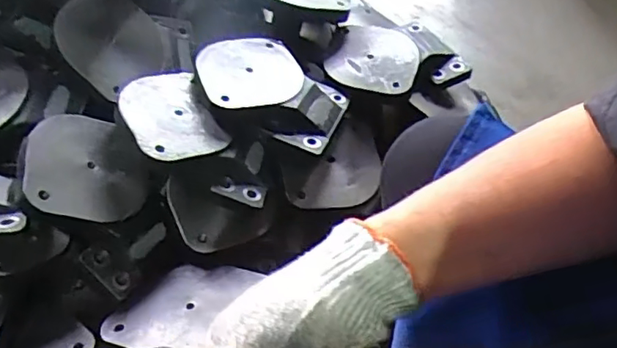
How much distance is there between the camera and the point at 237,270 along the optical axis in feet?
2.084

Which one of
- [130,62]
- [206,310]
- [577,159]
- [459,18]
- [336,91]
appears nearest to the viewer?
[577,159]

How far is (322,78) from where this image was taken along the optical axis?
844 mm

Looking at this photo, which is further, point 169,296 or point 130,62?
point 130,62

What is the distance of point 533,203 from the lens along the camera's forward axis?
328mm

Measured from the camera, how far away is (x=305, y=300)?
0.942 feet

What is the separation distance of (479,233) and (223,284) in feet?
1.141

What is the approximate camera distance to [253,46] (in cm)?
78.6

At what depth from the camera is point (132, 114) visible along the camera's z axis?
25.55 inches

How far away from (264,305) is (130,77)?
0.499 meters

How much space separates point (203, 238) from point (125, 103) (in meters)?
0.179

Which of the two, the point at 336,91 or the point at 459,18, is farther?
the point at 459,18

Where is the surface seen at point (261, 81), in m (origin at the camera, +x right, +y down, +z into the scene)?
(-0.062, -0.121, 0.752)

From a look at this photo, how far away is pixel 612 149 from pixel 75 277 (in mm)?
524

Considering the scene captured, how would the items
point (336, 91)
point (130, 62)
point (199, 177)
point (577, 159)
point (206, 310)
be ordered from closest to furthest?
point (577, 159) < point (206, 310) < point (199, 177) < point (130, 62) < point (336, 91)

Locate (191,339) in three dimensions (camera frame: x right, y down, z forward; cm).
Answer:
(-11.1, 15.7, 54.9)

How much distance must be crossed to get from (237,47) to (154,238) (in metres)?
0.283

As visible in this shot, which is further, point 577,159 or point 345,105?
point 345,105

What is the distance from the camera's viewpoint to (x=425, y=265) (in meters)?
0.331

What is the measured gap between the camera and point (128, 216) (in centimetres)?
62.9

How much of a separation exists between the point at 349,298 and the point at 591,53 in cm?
134.0

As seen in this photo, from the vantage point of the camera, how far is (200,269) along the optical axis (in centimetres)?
64.4

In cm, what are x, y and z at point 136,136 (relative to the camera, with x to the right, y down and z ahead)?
(-18.6, -4.1, 62.6)
